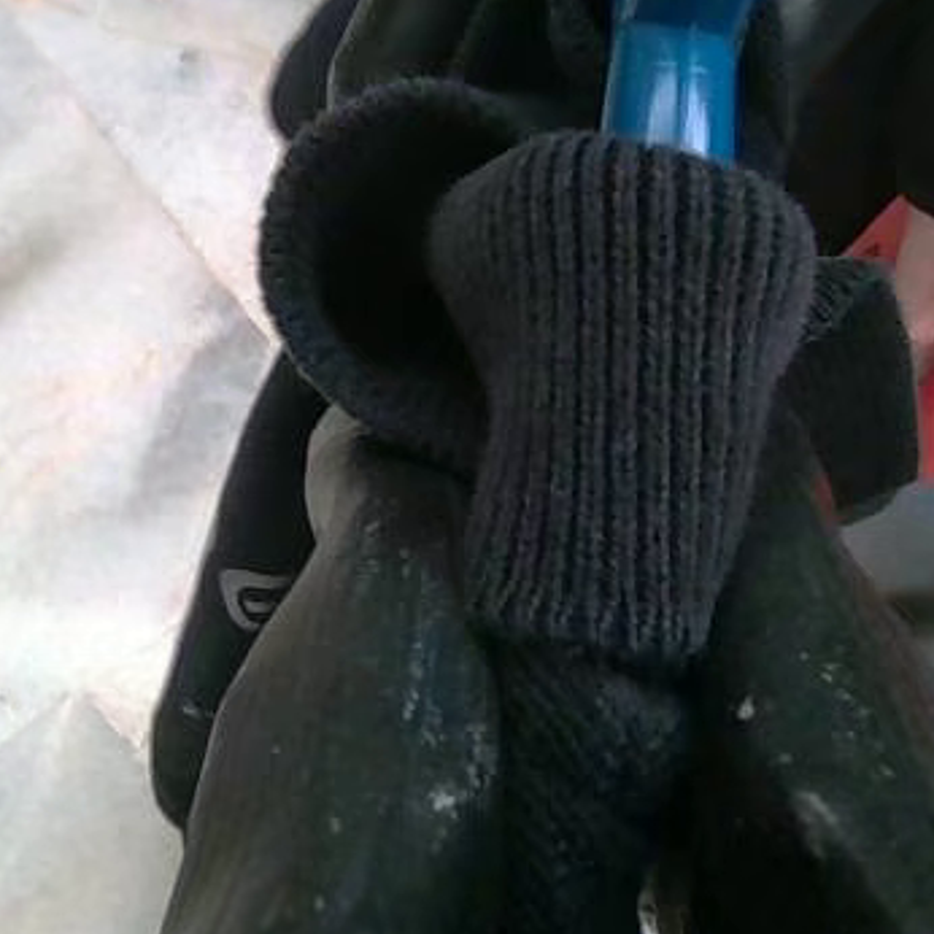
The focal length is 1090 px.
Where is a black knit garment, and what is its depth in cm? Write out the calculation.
Position in the image: (622, 279)
Edges: (527, 637), (650, 147)
Size in the image = √((650 − 527)² + (637 − 147)²) = 505 px
Physical size ≈ 2.8 cm
Depth = focal length × physical size ÷ size in the image = 1090 × 2.8 ÷ 505 = 6.0 cm
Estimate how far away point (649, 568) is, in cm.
6.0
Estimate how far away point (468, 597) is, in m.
0.063
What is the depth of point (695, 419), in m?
0.061
